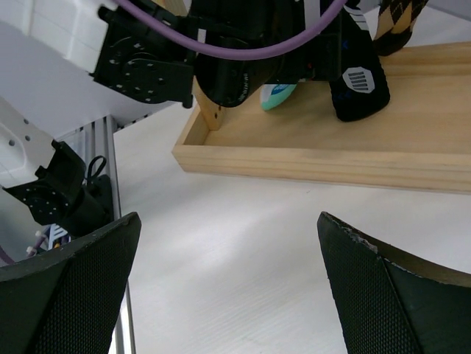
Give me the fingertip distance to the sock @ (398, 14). 440mm
